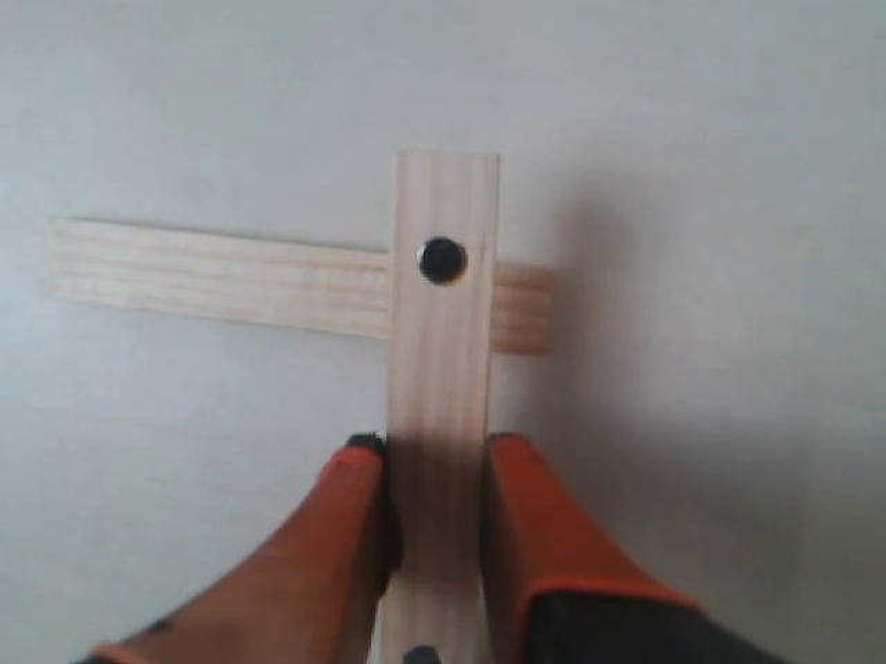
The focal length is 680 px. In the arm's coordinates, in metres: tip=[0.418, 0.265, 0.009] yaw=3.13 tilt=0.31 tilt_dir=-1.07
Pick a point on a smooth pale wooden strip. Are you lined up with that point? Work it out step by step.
Smooth pale wooden strip: at (447, 192)
Spot straight below the gripper: (438, 485)
Error right in the image ≈ 0.002 m
Error up in the image ≈ 0.050 m
Image right, in the arm's axes = (cos(yaw), sin(yaw)) = (cos(3.13), sin(3.13)) = (-1.000, 0.012)
Image up, in the arm's axes = (-sin(yaw), cos(yaw)) = (-0.012, -1.000)
Move = error right × image right + error up × image up = 0.002 × (-1.000, 0.012) + 0.050 × (-0.012, -1.000) = (-0.003, -0.050) m
Goal = tip + move = (0.418, 0.265) + (-0.003, -0.050) = (0.415, 0.215) m
Distance to move = √((-0.003)² + (-0.050)²) = 0.050 m
Lined up (within 0.02 m)? 0.050 ≥ 0.02, so no
